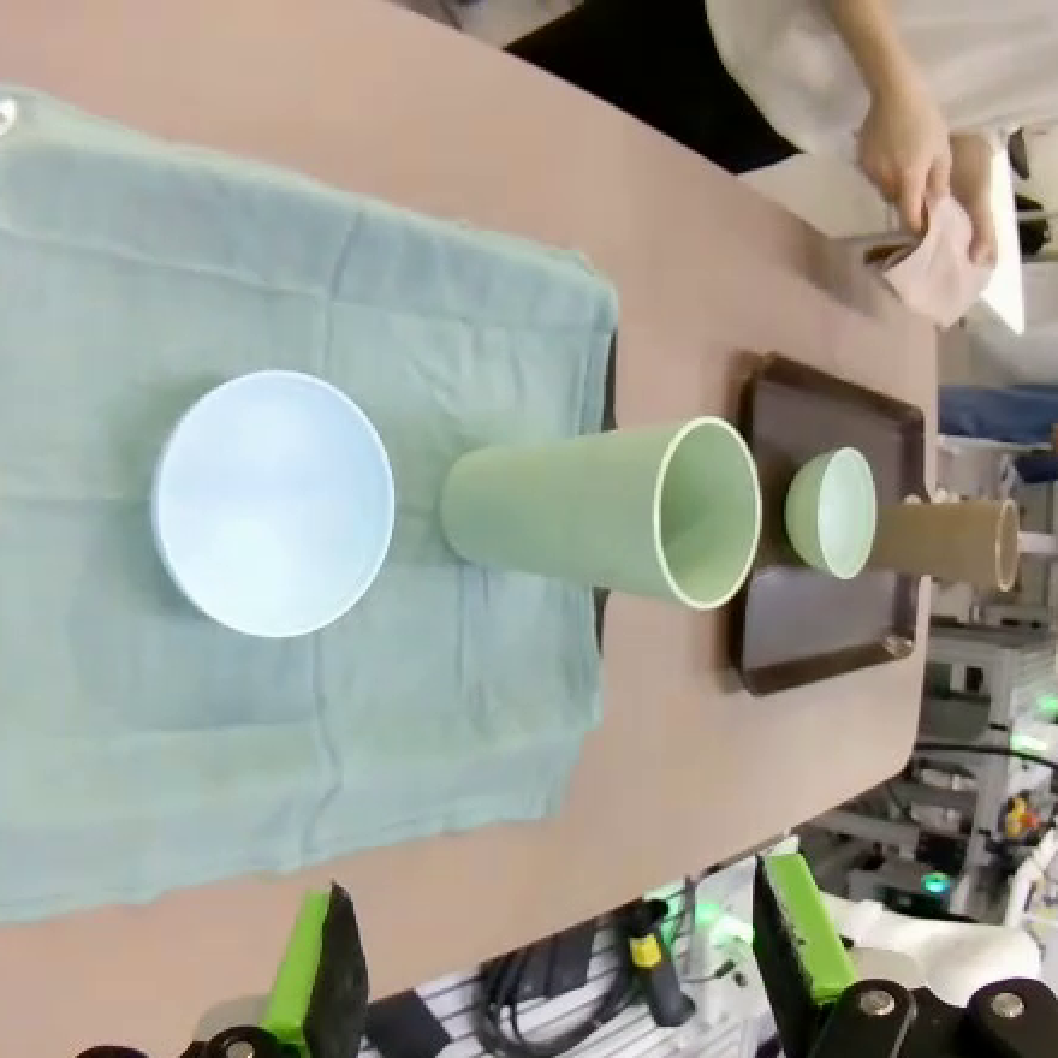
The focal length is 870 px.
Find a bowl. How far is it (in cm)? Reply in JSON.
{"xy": [275, 486], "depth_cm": 38.4}
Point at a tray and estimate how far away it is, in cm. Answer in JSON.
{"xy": [804, 623], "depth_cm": 80.5}
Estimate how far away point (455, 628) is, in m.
0.50
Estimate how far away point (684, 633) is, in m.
0.71
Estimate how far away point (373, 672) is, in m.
0.47
